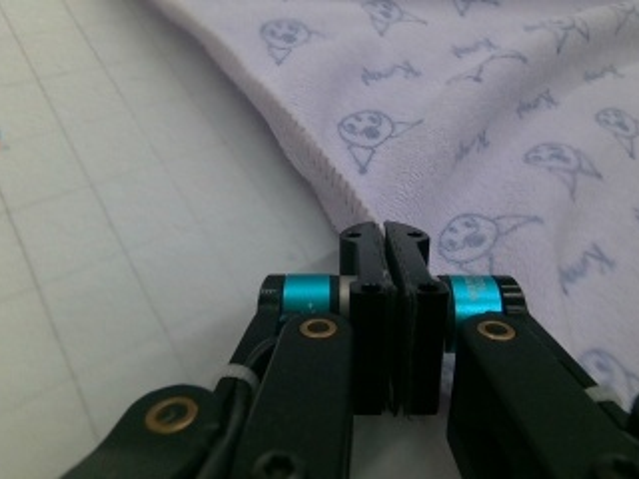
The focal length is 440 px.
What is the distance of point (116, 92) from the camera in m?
0.14

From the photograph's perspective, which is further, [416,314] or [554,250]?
[554,250]

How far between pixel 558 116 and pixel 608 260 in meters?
0.07

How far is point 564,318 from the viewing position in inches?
4.07

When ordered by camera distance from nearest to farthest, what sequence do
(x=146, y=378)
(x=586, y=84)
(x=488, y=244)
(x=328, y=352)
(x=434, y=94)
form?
(x=328, y=352) → (x=146, y=378) → (x=488, y=244) → (x=434, y=94) → (x=586, y=84)

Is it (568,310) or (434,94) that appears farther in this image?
(434,94)

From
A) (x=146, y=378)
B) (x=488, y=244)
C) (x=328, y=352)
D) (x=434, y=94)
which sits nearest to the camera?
(x=328, y=352)

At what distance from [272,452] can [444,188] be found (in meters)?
0.10

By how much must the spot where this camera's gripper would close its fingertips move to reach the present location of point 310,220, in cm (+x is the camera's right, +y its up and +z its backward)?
(-1.7, 1.3, -0.8)

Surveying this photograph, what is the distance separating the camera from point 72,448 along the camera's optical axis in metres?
0.09

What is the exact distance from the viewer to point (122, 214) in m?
0.12

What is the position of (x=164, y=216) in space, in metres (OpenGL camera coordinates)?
(-0.041, 0.006, -0.118)

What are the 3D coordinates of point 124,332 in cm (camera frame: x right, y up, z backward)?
(-4.3, -2.1, -9.9)

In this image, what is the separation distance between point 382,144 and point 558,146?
0.252 feet

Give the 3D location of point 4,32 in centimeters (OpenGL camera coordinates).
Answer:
(-10.4, 6.8, -14.7)

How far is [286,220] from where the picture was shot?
0.12m

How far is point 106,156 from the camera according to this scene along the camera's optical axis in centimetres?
12.5

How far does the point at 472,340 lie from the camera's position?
68mm

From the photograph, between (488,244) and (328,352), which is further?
(488,244)

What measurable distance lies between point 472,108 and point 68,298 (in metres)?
0.14

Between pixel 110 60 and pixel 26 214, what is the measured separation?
0.07 metres

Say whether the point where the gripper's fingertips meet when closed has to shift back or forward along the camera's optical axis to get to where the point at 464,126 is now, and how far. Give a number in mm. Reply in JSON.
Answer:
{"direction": "forward", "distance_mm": 43}

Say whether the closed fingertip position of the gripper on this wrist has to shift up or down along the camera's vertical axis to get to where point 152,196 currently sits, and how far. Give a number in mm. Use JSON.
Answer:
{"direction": "up", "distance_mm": 19}

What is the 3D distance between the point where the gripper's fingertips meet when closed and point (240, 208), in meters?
0.04

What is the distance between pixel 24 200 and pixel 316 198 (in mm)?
74

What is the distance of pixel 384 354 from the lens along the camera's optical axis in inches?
3.03

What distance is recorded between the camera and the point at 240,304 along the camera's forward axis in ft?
0.35
